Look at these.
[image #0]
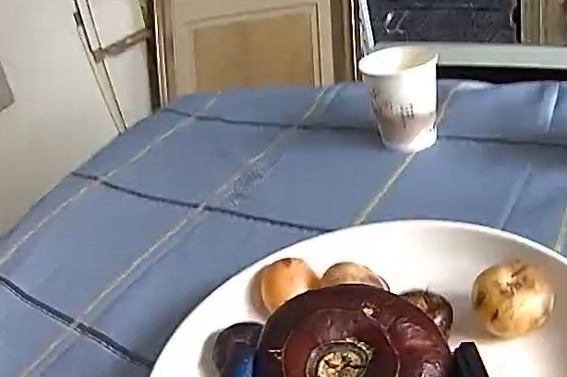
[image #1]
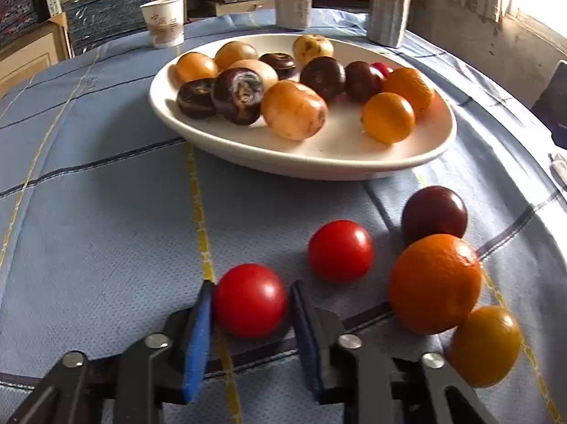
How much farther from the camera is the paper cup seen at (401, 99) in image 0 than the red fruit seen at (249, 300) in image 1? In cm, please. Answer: 39.7 centimetres
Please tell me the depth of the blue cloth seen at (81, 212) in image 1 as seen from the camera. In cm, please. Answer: 16.6 centimetres
